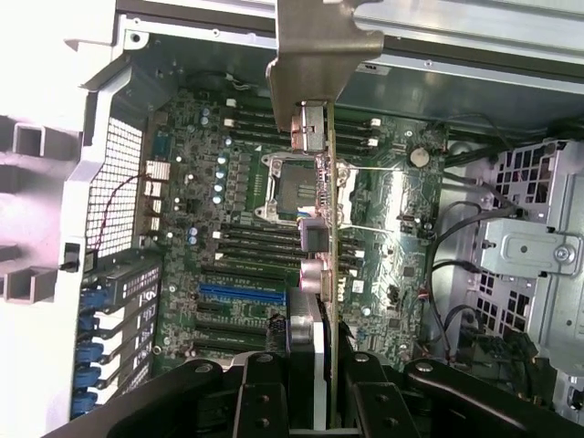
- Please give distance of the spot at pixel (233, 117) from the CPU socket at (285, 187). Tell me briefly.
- Best guess: 3.5 inches.
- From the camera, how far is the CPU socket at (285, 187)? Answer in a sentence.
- That's 14.9 inches.
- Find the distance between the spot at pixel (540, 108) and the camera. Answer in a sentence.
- I'd estimate 11.1 inches.
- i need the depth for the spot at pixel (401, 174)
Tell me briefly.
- Somewhere near 14.9 inches.
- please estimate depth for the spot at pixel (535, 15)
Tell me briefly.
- Depth: 15.3 inches.
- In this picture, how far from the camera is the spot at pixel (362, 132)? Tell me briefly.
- Looks like 14.7 inches.
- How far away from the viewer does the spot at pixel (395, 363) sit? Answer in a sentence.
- Its depth is about 15.5 inches.
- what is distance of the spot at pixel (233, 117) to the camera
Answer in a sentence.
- I'd estimate 14.5 inches.
